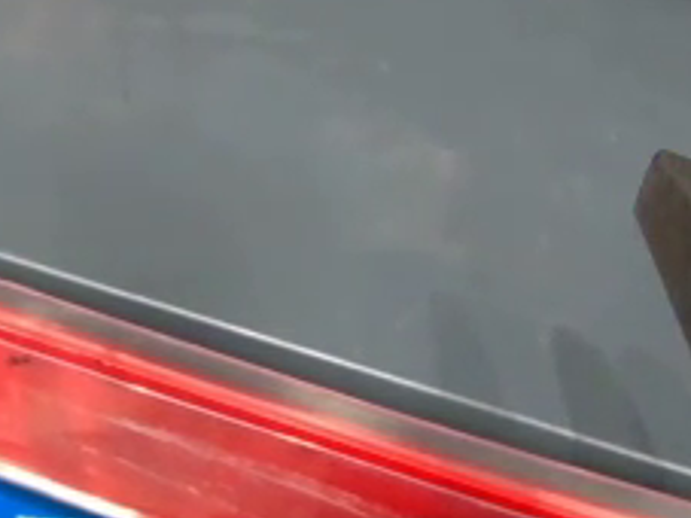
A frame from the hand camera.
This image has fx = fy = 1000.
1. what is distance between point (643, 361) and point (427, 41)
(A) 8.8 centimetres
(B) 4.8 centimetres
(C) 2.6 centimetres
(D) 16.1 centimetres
(A) 8.8 centimetres
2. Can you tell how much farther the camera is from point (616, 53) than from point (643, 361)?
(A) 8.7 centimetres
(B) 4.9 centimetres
(B) 4.9 centimetres
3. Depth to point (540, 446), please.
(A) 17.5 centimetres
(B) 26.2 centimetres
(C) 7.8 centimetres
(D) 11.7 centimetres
(A) 17.5 centimetres
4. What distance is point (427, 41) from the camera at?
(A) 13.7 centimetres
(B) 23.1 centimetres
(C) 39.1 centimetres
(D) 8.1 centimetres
(B) 23.1 centimetres
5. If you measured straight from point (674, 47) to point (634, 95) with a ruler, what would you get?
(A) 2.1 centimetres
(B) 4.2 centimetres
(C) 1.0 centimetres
(A) 2.1 centimetres
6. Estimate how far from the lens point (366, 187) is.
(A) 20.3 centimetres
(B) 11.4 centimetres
(A) 20.3 centimetres
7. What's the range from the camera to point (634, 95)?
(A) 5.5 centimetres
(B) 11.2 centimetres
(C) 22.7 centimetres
(C) 22.7 centimetres
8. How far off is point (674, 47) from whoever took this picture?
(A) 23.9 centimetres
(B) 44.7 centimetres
(A) 23.9 centimetres
